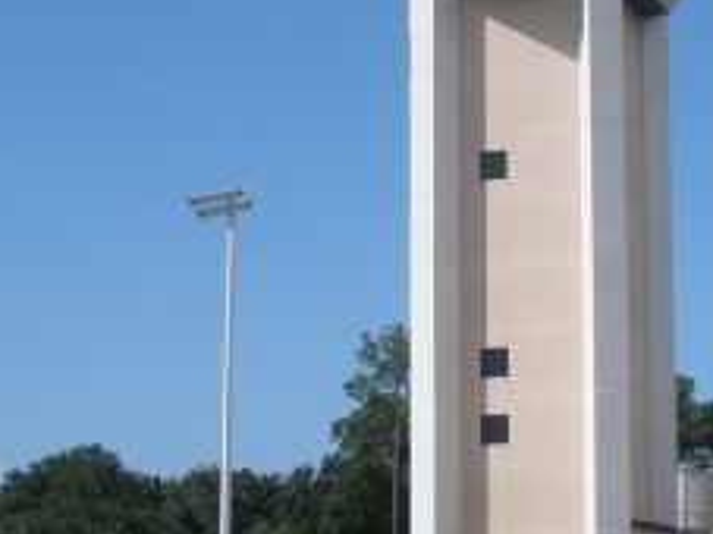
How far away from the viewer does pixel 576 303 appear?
244 feet

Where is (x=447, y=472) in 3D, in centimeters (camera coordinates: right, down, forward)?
(326, 731, 7381)

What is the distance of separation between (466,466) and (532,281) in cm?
708

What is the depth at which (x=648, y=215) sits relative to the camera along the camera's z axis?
252ft

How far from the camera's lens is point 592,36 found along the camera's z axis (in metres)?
74.7

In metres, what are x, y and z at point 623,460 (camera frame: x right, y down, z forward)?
(9.43, 6.84, 72.71)

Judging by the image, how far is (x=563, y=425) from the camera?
73.9 meters

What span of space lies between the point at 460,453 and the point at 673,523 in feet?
29.7

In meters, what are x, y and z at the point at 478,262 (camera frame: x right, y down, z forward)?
(4.48, -0.17, 75.52)

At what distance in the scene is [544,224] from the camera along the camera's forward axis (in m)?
75.0

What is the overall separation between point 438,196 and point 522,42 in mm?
6919

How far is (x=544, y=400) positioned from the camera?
74.2 m

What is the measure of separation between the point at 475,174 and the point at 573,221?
4155mm

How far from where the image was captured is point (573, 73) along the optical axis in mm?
75698

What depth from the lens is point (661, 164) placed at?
78000 mm

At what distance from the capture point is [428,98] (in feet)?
249

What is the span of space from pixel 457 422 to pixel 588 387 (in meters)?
4.97

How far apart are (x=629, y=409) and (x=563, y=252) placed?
615 centimetres
